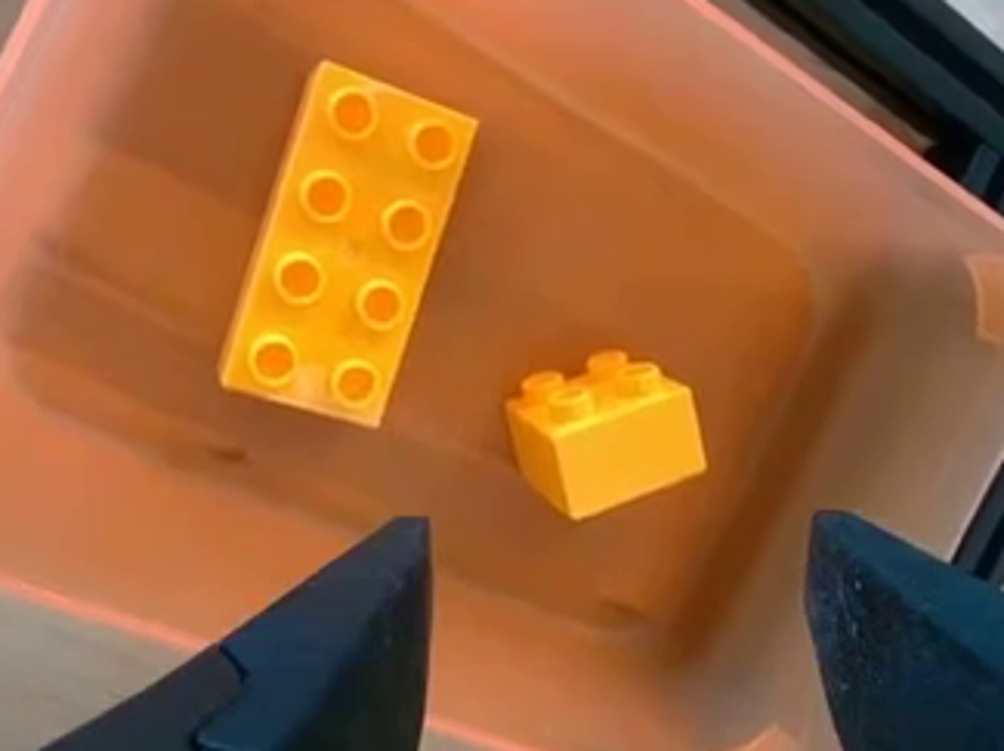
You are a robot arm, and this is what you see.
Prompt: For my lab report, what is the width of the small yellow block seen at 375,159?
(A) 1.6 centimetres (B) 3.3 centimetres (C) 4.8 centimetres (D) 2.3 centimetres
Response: (B) 3.3 centimetres

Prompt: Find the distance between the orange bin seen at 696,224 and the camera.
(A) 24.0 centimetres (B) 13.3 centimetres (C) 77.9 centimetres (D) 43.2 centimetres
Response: (A) 24.0 centimetres

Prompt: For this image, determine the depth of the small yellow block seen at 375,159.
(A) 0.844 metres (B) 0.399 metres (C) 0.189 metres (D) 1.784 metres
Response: (C) 0.189 metres

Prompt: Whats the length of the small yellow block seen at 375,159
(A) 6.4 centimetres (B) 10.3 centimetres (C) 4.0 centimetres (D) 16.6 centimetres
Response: (A) 6.4 centimetres

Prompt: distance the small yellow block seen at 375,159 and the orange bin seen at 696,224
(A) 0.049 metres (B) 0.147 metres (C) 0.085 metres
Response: (C) 0.085 metres

